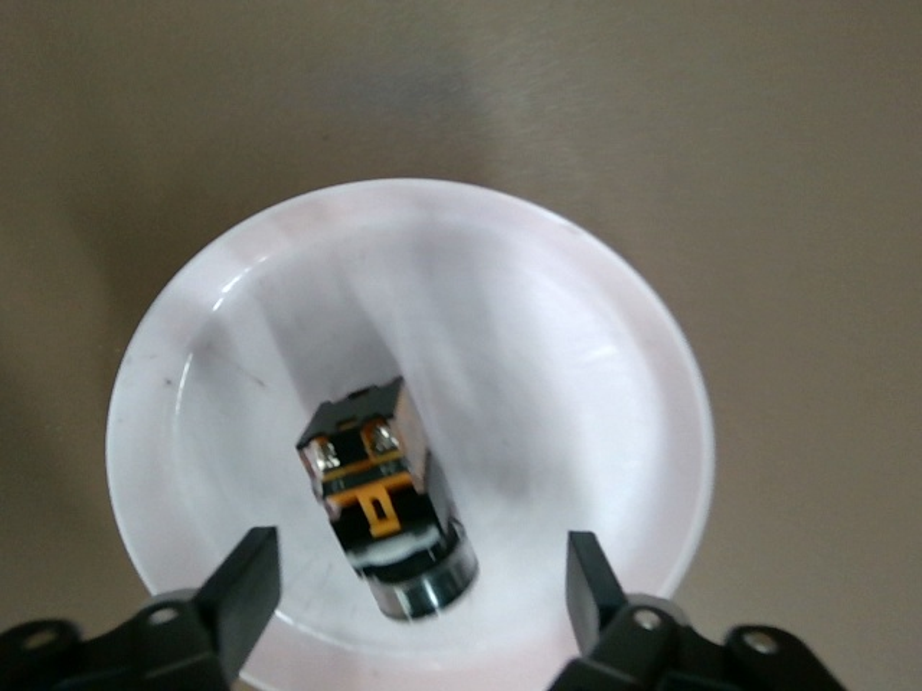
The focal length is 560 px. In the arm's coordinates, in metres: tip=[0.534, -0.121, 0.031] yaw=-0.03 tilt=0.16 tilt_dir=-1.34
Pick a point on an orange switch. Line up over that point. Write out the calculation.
Orange switch: pixel (378, 497)
Spot straight below the gripper: (427, 550)
Error right in the picture ≈ -0.013 m
Error up in the picture ≈ 0.021 m
Picture right, in the arm's axes = (cos(yaw), sin(yaw)) = (cos(-0.03), sin(-0.03)) = (1.000, -0.030)
Picture up, in the arm's axes = (-sin(yaw), cos(yaw)) = (0.030, 1.000)
Move = error right × picture right + error up × picture up = -0.013 × (1.000, -0.030) + 0.021 × (0.030, 1.000) = (-0.012, 0.021) m
Goal = tip + move = (0.534, -0.121) + (-0.012, 0.021) = (0.522, -0.100) m
Length of the move = √((-0.012)² + 0.021²) = 0.024 m
Lined up before the move (within 0.02 m)? 0.024 ≥ 0.02, so no
